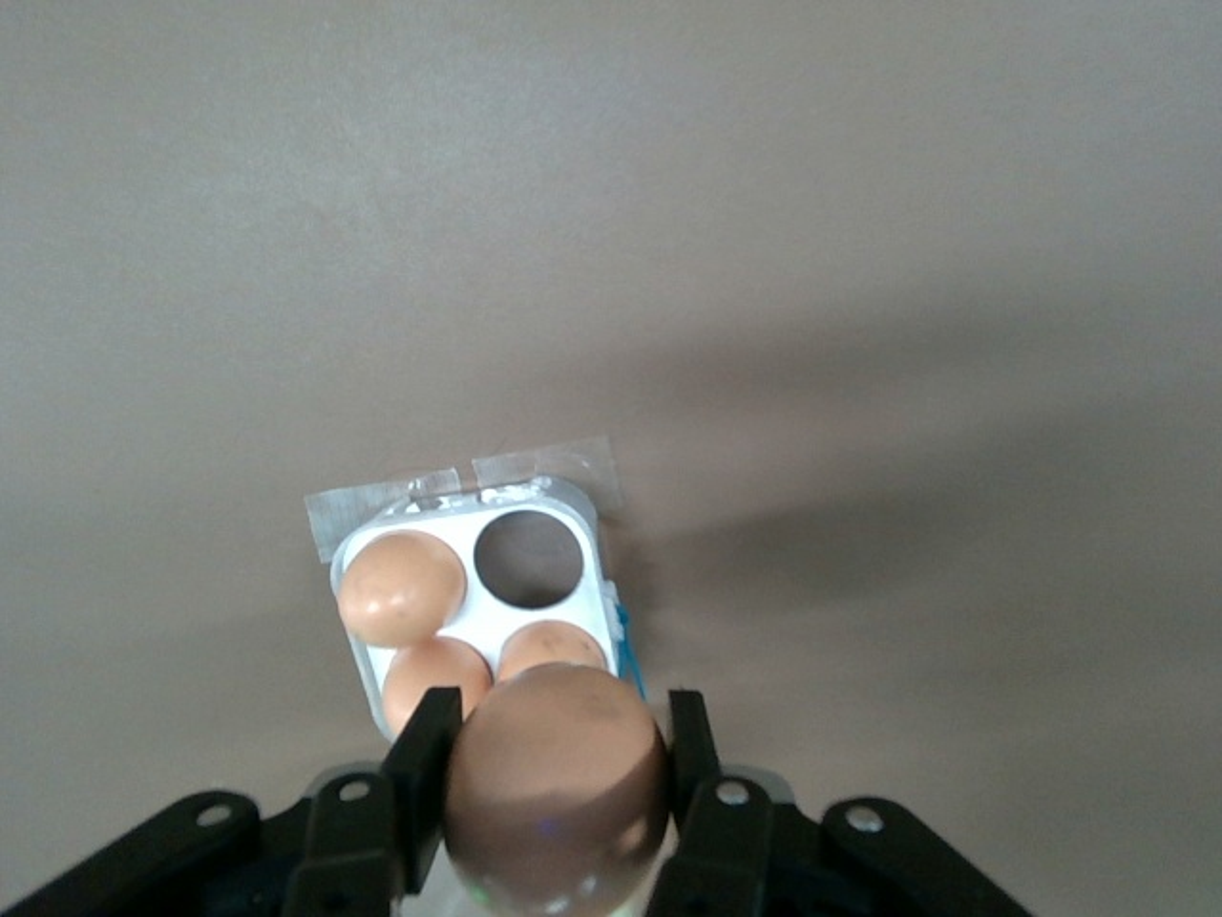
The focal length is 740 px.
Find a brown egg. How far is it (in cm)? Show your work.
Location: (405, 583)
Edge pixels: (354, 635), (444, 544)
Span in pixels = √((444 - 354)² + (635 - 544)²) = 128 px
True span ≈ 4.4 cm
Distance from the camera = focal length · true span / span in pixels = 740 · 4.4 / 128 = 25.4 cm
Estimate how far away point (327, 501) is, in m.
0.310
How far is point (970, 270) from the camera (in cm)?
27.2
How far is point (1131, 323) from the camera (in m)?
0.275
